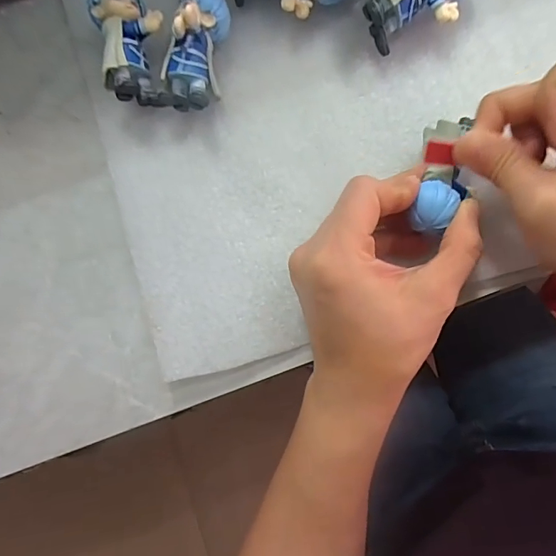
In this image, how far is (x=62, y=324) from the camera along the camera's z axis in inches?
10.96

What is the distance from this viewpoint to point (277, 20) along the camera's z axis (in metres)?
0.276

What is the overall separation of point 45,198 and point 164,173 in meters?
0.073

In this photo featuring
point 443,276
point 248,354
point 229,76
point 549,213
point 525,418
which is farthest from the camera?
point 525,418

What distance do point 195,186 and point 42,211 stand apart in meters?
0.092

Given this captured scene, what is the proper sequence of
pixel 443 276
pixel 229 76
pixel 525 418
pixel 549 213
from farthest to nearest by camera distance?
pixel 525 418
pixel 229 76
pixel 443 276
pixel 549 213

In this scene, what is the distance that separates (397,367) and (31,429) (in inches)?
8.14

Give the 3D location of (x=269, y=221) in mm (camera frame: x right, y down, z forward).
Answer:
(-2, -30, 261)

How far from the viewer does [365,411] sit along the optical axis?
0.657 feet

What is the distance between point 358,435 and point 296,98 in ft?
0.609

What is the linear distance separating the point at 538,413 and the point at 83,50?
44.0 centimetres

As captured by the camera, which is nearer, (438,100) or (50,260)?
(438,100)

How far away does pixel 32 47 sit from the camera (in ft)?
1.001

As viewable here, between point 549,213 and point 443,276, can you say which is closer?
point 549,213

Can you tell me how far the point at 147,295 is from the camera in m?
0.264

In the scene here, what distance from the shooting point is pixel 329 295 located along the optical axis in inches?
7.57

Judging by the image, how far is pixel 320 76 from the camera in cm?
26.7

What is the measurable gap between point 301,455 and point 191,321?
91mm

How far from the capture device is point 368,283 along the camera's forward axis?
0.624ft

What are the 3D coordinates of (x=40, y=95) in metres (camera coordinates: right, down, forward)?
(-0.133, -0.103, 0.300)

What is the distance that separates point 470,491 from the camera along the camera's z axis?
31.6cm

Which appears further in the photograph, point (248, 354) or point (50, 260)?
point (50, 260)

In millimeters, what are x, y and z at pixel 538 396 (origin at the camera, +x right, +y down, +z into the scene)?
(245, 111, 393)
